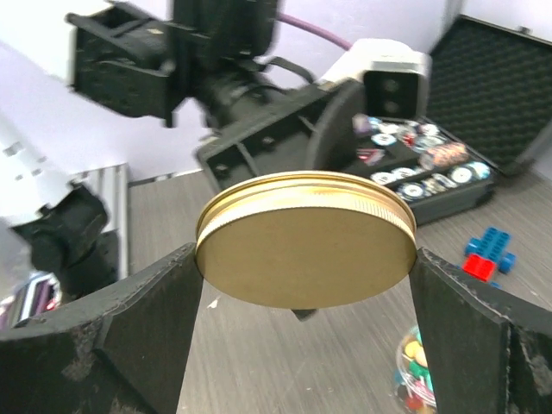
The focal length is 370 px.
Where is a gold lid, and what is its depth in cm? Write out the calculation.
Location: (305, 237)
Endpoints: (197, 241), (415, 241)
Size in the image = 415 − 197 = 218 px
True size ≈ 7.3 cm
Distance = focal length × true size ÷ size in the image = 370 × 7.3 ÷ 218 = 12.4 cm
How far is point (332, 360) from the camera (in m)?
0.419
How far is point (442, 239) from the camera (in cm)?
56.2
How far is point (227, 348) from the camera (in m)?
0.434
